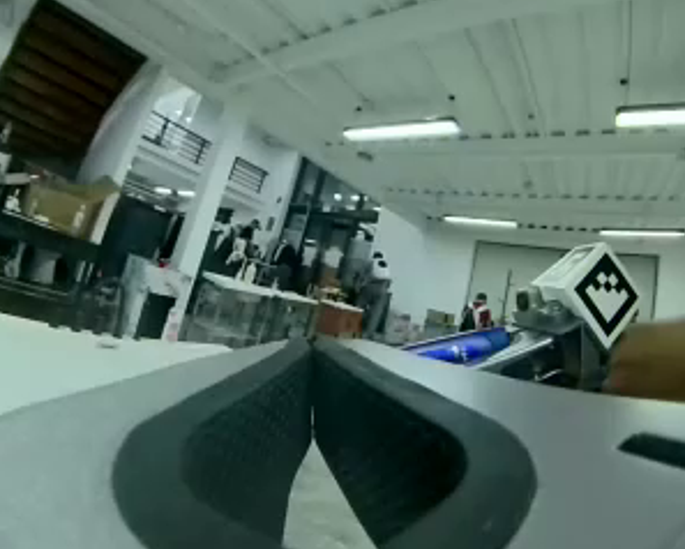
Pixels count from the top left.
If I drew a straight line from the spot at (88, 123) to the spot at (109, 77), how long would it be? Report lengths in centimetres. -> 79
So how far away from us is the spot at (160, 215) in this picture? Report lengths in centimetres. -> 315
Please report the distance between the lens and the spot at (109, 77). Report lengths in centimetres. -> 286
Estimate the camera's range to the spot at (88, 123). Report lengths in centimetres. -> 331
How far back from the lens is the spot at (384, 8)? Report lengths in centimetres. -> 186
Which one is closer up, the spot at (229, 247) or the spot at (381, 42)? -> spot at (381, 42)
